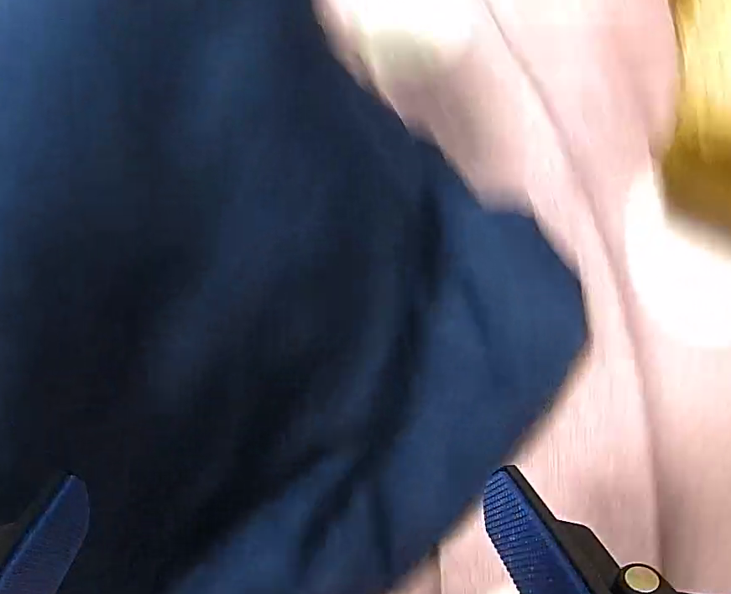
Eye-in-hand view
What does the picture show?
A gripper's blue-padded fingers are near a rumpled navy-blue cloth on a pale pink surface, with something yellow at the upper right.
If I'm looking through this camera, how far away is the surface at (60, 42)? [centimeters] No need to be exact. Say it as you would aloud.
Ten centimetres.
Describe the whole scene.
A dark navy-blue piece of fabric fills much of the left and center of the blurry view, over a pale pink surface with bright white patches. A yellow object is partly visible at the upper right. Two blue, textured gripper fingers reach in from the bottom corners.
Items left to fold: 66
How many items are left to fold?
There are 66 items left to fold.
